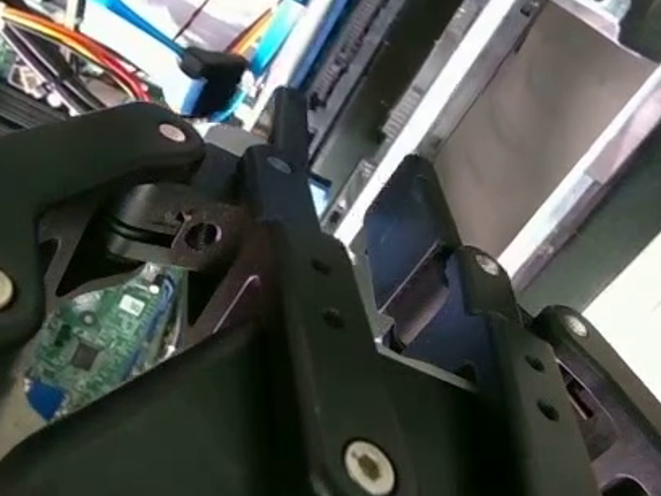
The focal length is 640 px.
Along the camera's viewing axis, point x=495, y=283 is 11.8 centimeters out.
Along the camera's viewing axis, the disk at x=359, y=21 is 16.0 centimeters out.
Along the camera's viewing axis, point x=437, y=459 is 8.1 centimeters out.
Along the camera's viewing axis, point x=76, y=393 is 41.8 centimeters out.
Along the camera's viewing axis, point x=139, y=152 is 10.1 centimeters out.
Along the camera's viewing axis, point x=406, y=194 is 14.7 centimeters out.
